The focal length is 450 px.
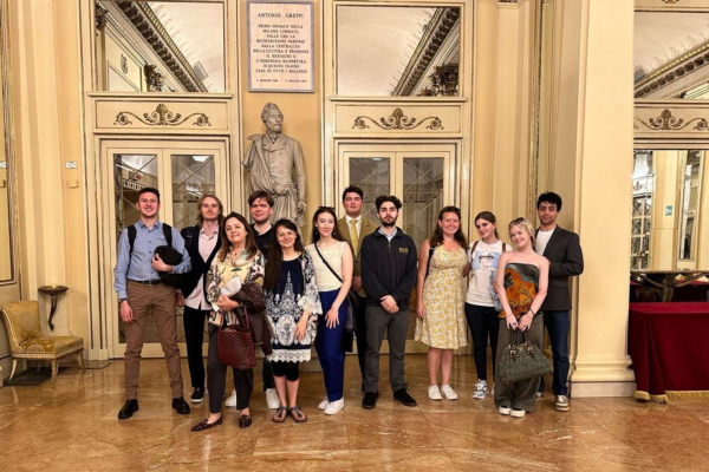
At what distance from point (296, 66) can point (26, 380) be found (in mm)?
4013

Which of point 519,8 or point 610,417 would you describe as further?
point 519,8

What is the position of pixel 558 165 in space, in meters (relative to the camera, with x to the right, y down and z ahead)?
(1.74, -0.60, 3.89)

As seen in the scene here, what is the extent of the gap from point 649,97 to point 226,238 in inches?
184

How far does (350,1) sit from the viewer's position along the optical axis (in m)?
4.95

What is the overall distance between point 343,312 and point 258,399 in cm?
107

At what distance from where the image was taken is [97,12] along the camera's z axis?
4.84m

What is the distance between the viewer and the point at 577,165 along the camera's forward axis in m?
3.63

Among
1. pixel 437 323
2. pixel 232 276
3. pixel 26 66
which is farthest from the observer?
pixel 26 66

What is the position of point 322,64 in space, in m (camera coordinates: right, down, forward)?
(-0.35, -1.86, 4.91)

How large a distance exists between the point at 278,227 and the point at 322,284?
51 centimetres

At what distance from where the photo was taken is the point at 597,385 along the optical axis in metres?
3.63

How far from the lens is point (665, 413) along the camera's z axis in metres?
3.29

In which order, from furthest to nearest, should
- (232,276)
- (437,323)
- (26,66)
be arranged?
(26,66) > (437,323) > (232,276)

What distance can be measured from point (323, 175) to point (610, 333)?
3093mm

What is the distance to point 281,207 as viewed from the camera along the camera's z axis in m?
4.60

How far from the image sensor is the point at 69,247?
4.82 metres

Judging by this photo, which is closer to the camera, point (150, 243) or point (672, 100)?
point (150, 243)

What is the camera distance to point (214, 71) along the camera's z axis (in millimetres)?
5109

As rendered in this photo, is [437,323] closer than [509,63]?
Yes

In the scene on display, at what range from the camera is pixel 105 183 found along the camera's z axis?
4.86 meters

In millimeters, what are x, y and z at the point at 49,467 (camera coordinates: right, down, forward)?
(-1713, 1302, 2547)

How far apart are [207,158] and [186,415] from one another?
9.07 ft
